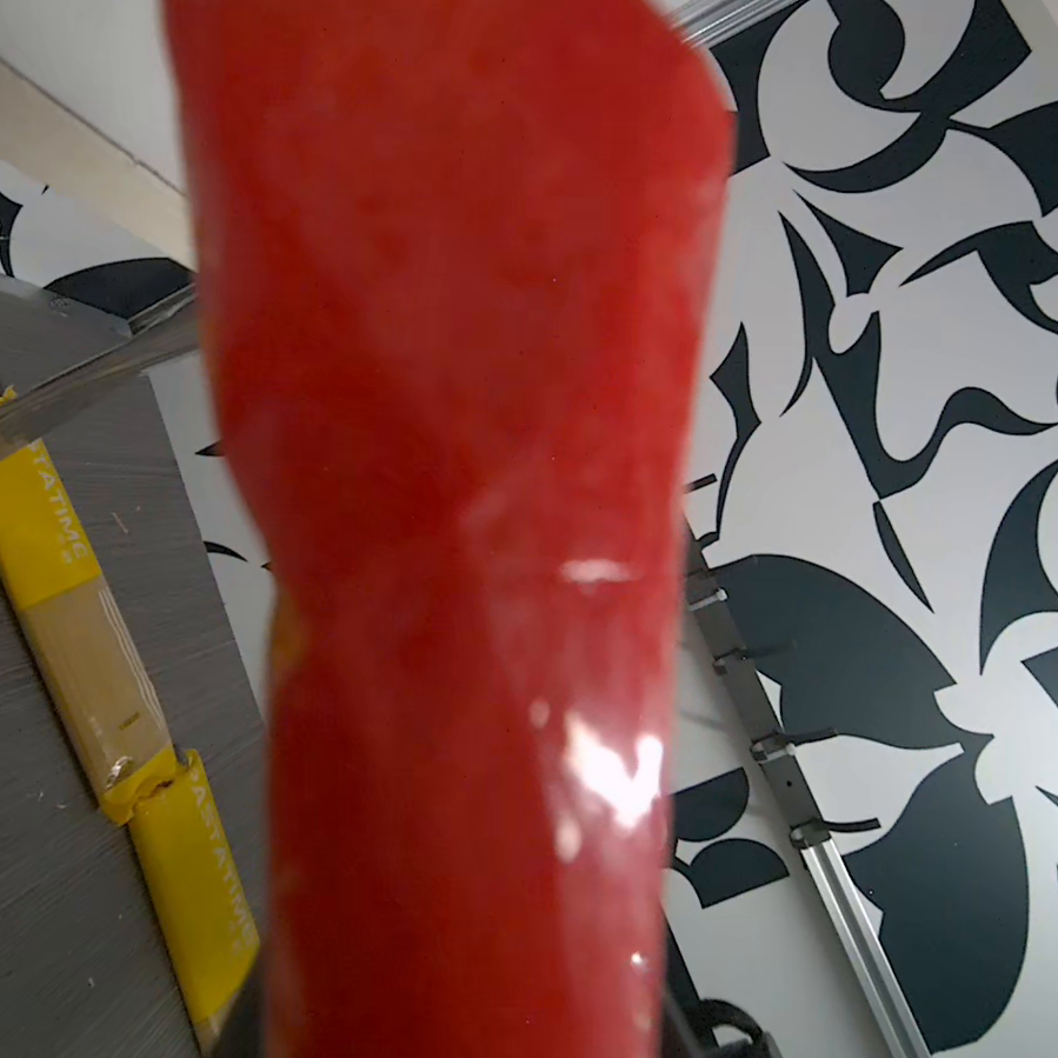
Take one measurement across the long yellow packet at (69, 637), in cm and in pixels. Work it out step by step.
Physical span ≈ 6.5 cm
Endpoints: (33, 654), (120, 615)
Span in the image = √((120 - 33)² + (654 - 615)²) = 95 px
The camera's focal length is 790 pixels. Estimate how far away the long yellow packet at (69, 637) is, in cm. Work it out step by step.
Distance = focal length · physical span / span in the image = 790 · 6.5 / 95 = 54.1 cm
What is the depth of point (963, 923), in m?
0.697
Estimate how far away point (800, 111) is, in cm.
79.5
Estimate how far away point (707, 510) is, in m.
0.777
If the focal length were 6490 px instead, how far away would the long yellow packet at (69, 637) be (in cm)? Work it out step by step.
Distance = focal length · physical span / span in the image = 6490 · 6.5 / 95 = 444.1 cm
